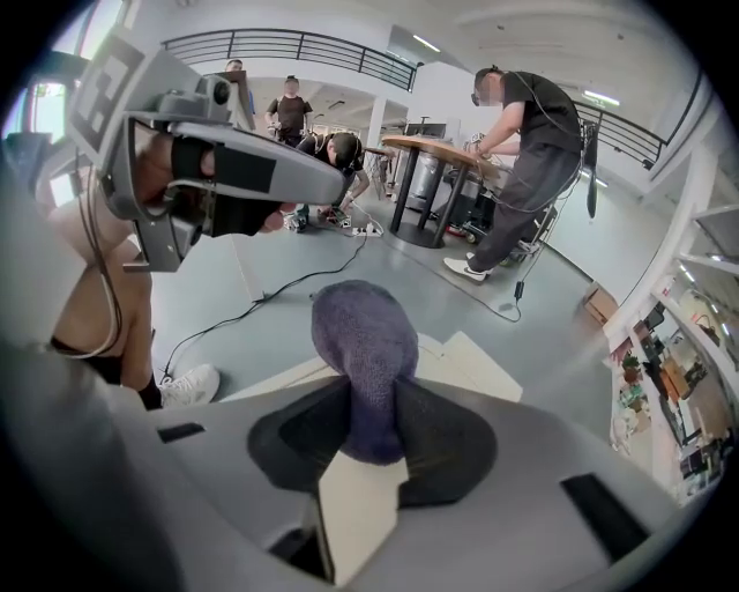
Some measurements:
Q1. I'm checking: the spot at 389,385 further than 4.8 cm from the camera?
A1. Yes.

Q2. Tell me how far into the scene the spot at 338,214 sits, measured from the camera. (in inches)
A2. ~52.0 in.

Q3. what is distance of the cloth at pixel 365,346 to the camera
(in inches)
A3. ~4.1 in.

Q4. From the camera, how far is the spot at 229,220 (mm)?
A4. ~116 mm.

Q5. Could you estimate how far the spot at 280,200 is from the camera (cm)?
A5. ~9.2 cm.

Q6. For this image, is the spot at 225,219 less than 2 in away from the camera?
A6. No.

